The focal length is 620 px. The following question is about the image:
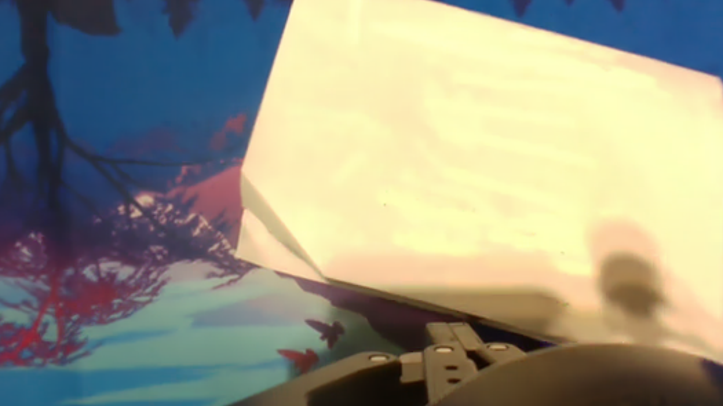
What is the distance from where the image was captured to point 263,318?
0.313 metres

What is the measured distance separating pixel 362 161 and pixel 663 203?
0.452ft

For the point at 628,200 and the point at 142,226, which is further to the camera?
the point at 142,226

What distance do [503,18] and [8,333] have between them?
0.293m

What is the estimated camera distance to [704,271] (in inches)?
10.86

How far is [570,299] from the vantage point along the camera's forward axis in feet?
0.864

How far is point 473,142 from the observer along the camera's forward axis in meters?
0.282

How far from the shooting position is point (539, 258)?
0.267m

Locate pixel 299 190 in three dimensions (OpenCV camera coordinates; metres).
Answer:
(-0.026, -0.005, 0.258)

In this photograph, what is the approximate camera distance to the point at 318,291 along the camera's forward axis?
1.028 feet

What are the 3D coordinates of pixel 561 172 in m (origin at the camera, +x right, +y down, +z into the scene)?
(0.090, -0.014, 0.285)

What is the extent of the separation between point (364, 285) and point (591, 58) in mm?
162

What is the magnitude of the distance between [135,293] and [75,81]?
110mm

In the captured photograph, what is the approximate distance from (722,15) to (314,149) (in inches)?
8.51

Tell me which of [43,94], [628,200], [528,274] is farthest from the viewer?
[43,94]

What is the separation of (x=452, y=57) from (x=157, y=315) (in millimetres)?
193

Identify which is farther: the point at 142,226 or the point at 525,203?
the point at 142,226

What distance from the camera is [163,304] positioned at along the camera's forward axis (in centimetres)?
31.2

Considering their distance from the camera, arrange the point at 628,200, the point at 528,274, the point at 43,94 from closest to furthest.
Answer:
the point at 528,274, the point at 628,200, the point at 43,94

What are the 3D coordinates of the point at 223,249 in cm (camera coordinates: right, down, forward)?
(-6.9, 2.4, 31.1)

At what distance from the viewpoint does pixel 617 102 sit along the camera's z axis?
11.79 inches

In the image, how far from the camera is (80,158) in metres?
0.308
